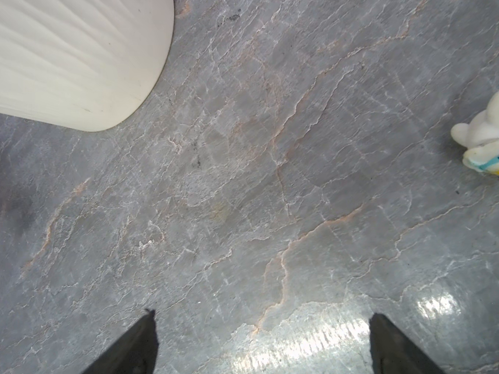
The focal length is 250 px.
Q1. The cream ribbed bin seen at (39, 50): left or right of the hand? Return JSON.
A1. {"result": "left"}

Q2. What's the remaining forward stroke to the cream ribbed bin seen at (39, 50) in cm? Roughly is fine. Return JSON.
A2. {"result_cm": 15}

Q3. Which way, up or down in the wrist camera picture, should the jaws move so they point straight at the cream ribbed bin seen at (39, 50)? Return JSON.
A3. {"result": "up"}

